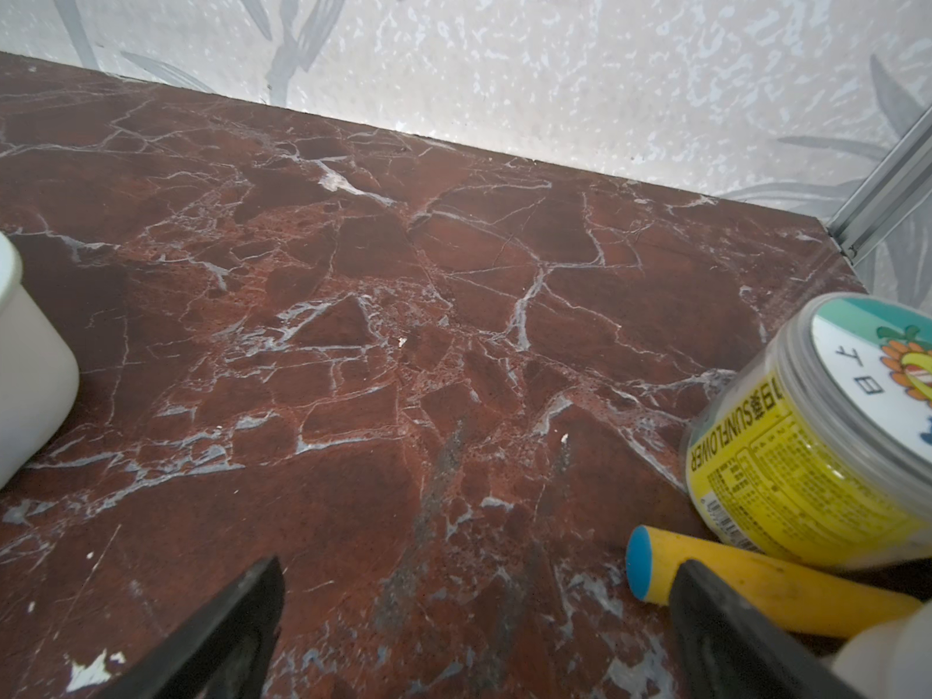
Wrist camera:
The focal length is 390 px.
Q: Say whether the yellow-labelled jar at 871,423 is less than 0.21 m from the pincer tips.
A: Yep.
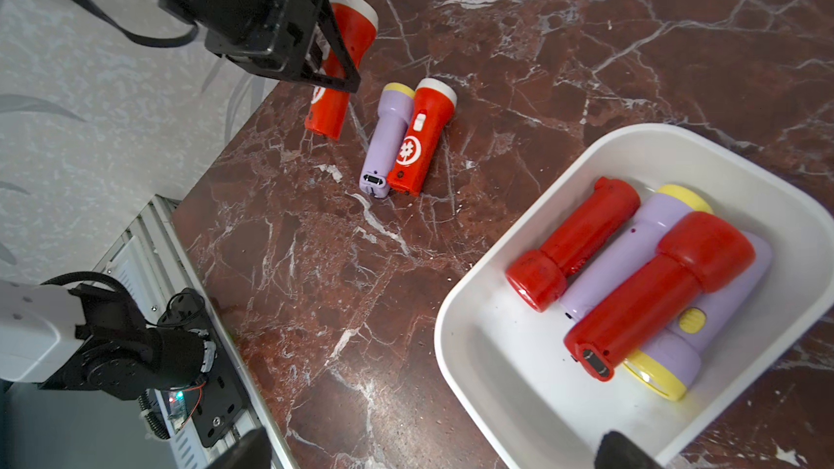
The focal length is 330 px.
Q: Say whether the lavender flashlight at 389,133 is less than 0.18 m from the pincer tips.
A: Nope.
